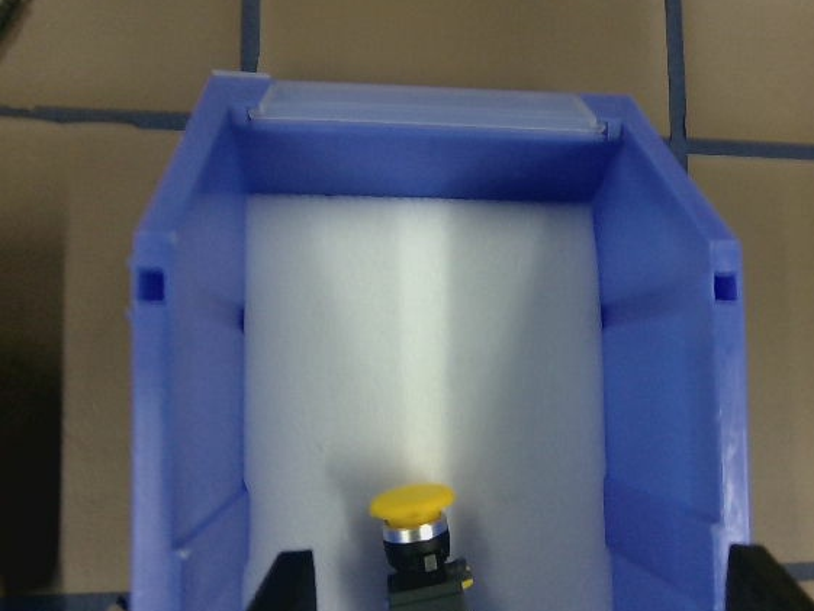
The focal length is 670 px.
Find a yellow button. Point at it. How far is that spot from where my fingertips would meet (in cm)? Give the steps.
Where the fingertips would meet: at (516, 562), depth ≈ 16.0 cm
Yellow button: at (408, 507), depth ≈ 28.5 cm
Forward = object depth − fingertip depth = 28.5 − 16.0 = 12.5 cm
Right of the fingertips ≈ -3.7 cm
Down from the fingertips ≈ 2.2 cm
Distance = √(forward² + right² + down²) = √(12.5² + (-3.7)² + 2.2²) = 13.2 cm
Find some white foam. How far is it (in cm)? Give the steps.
Position in the image: (424, 333)
Opposite edges: (245, 431), (602, 431)
Apparent size = 602 − 245 = 357 px
True size ≈ 17.0 cm
Depth = focal length × true size ÷ apparent size = 670 × 17.0 ÷ 357 = 31.9 cm
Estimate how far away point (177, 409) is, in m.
0.21
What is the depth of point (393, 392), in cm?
32.2
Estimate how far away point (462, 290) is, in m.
0.33
